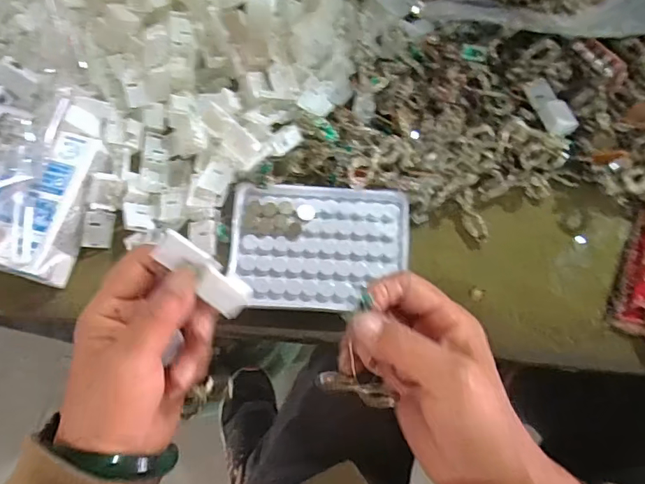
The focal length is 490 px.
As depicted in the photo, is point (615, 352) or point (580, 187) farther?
point (580, 187)

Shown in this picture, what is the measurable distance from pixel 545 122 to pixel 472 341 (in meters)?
0.202

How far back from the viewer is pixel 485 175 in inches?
15.17

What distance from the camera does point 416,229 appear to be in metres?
0.381

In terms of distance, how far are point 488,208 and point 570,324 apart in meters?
0.104

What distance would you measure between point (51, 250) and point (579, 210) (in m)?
0.396

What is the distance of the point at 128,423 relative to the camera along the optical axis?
0.242 metres

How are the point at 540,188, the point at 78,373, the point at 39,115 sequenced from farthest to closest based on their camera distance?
the point at 540,188, the point at 39,115, the point at 78,373

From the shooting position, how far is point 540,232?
0.377m

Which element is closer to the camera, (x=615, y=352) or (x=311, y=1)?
(x=615, y=352)

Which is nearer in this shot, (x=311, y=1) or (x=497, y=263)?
(x=497, y=263)

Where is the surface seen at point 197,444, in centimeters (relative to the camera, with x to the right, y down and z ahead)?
(-25.5, 41.2, 99.0)

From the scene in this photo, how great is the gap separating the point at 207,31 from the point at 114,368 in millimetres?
282

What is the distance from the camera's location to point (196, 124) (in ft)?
1.177

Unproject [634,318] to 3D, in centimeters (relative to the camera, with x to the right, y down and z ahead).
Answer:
(22.2, 5.5, 34.9)

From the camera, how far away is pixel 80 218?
13.87 inches

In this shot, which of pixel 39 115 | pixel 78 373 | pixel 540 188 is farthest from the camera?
pixel 540 188

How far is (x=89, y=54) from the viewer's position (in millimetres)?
388

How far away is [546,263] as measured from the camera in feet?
1.214

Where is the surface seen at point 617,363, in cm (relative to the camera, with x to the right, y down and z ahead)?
(21.5, 8.8, 35.7)

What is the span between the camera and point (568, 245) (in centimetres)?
37.4

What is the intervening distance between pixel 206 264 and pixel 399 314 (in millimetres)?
114

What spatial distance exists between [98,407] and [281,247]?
0.533ft
